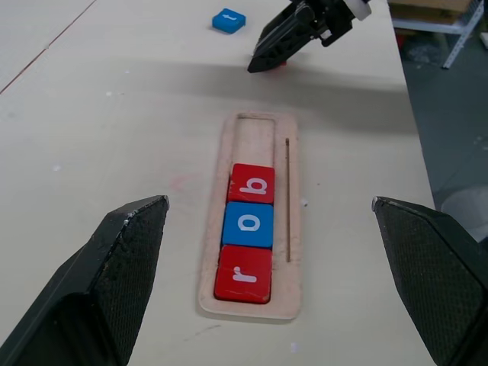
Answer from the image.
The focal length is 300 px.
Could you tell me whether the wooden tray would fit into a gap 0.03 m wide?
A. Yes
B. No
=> B
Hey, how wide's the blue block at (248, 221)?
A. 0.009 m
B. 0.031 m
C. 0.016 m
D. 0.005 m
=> B
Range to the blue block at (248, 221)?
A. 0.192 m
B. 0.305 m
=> A
